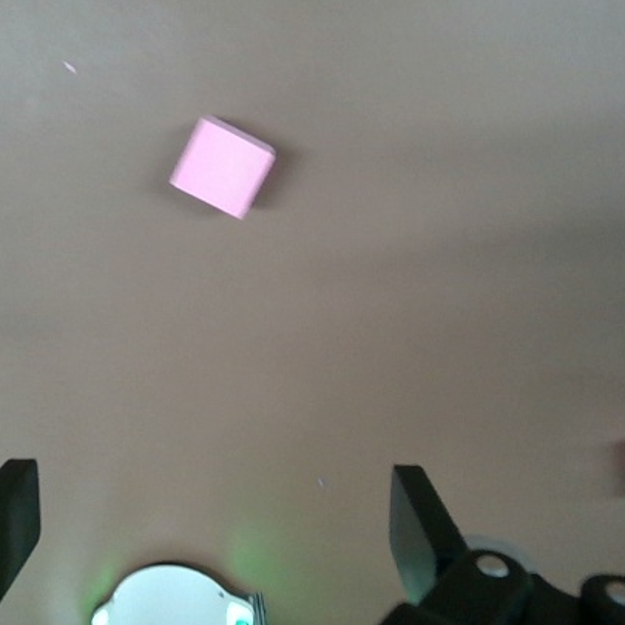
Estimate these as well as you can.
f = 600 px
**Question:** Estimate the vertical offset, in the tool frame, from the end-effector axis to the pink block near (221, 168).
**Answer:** The gripper's vertical error to the pink block near (221, 168), expressed in its own frame, is 0.114 meters up.

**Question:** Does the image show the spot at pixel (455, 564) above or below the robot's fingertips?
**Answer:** In the image, the spot at pixel (455, 564) is below the robot's fingertips.

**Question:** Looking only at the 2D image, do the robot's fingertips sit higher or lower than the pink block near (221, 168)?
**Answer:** The robot's fingertips are lower in the 2D image.

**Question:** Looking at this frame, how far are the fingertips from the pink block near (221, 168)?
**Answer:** The gap from the gripper tips to the pink block near (221, 168) is around 0.349 meters.

